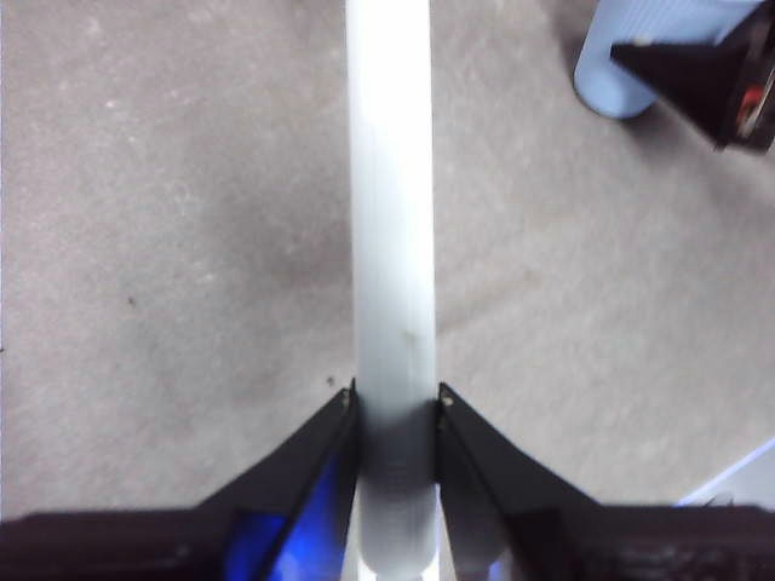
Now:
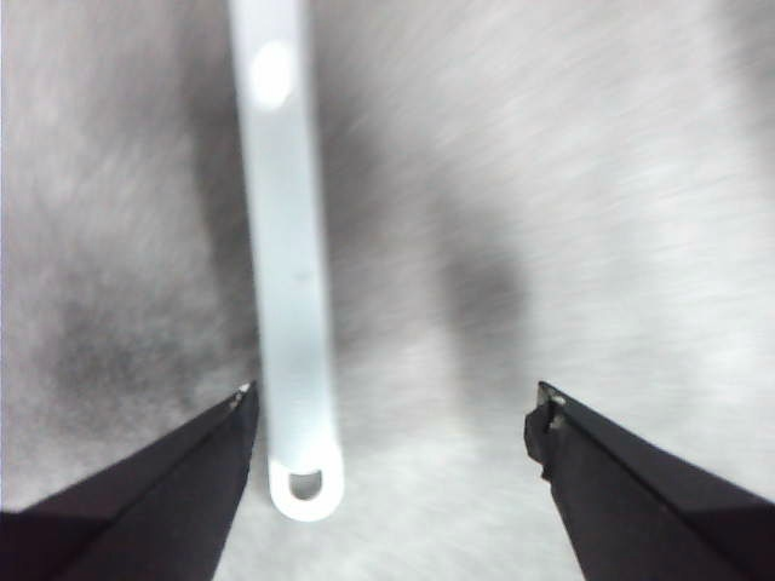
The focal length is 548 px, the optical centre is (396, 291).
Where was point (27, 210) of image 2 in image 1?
[276, 263]
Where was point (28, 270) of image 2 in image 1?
[286, 288]
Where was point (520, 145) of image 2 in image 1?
[492, 158]
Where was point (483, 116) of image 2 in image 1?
[468, 151]
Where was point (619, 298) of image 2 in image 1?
[575, 217]
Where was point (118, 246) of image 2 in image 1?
[318, 267]
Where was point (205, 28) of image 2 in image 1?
[323, 159]
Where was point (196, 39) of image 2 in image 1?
[321, 166]
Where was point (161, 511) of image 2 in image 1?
on the gripper
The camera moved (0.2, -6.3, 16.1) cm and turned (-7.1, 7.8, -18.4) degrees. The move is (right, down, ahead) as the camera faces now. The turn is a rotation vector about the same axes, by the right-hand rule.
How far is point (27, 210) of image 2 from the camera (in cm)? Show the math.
In image 1: (276, 263)
Lens distortion: small
Corrected for the turn = (276, 263) rotated by (7.1, -7.8, 18.4) degrees = (220, 142)
Shift in x = 220 − 27 = 193 px
Pixels from centre = 220 − 396 = -176 px
Depth = (focal length × move right − pixels from centre × move ahead) ÷ shift = (548 × 0.2 − (-176) × 16.1) ÷ 193 = (109.6 − (-2833.6)) ÷ 193 = 2943.2 ÷ 193 = 15.2 cm
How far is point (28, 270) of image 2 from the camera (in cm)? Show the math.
In image 1: (286, 288)
Lens distortion: small
Corrected for the turn = (286, 288) rotated by (7.1, -7.8, 18.4) degrees = (223, 171)
Shift in x = 223 − 28 = 195 px
Pixels from centre = 223 − 396 = -173 px
Depth = (focal length × move right − pixels from centre × move ahead) ÷ shift = (548 × 0.2 − (-173) × 16.1) ÷ 195 = (109.6 − (-2785.3)) ÷ 195 = 2894.9 ÷ 195 = 14.8 cm
